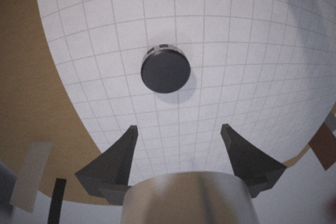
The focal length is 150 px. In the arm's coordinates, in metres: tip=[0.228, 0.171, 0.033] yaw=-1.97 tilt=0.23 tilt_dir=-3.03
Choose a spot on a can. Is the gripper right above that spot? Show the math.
Can: at (165, 69)
Where the gripper would land: (167, 75)
Error right in the picture ~ -0.003 m
Error up in the picture ~ 0.011 m
Picture right, in the arm's axes = (cos(yaw), sin(yaw)) = (cos(-1.97), sin(-1.97)) = (-0.389, -0.921)
Picture up, in the arm's axes = (-sin(yaw), cos(yaw)) = (0.921, -0.389)
Move = error right * picture right + error up * picture up = -0.003 * (-0.389, -0.921) + 0.011 * (0.921, -0.389) = (0.011, -0.002) m
Target = tip + move = (0.228, 0.171) + (0.011, -0.002) = (0.239, 0.169) m
Length of the move = sqrt(0.011**2 + (-0.002)**2) = 0.011 m
Lined up (within 0.02 m)? 0.011 < 0.02, so yes
